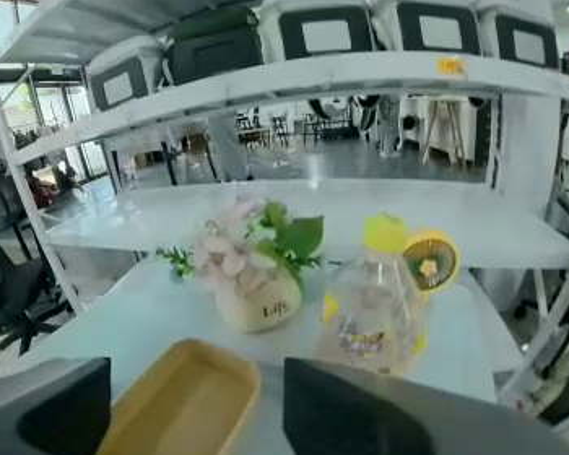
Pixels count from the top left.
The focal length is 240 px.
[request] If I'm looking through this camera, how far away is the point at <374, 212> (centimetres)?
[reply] 76.5
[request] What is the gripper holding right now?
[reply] Nothing
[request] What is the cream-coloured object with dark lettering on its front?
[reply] It is a small vase or pot holding pale pink flowers and green leaves.
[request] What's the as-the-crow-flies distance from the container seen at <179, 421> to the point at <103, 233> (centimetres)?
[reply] 76.6
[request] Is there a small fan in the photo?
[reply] Yes, there is
